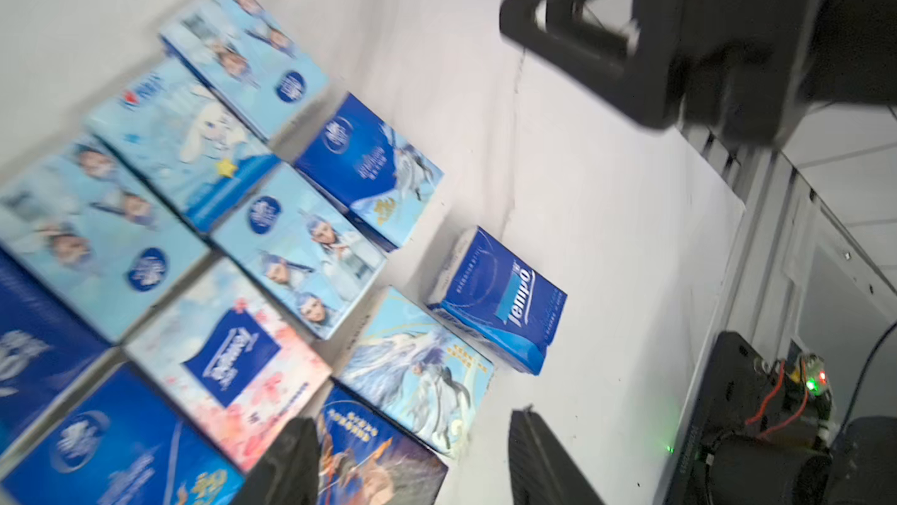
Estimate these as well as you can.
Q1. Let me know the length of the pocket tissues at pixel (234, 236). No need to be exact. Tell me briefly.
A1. I make the pocket tissues at pixel (234, 236) about 69mm.

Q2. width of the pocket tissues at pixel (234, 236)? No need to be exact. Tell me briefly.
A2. I'd estimate 47mm.

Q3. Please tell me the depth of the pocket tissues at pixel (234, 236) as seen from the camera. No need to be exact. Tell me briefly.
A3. About 191mm.

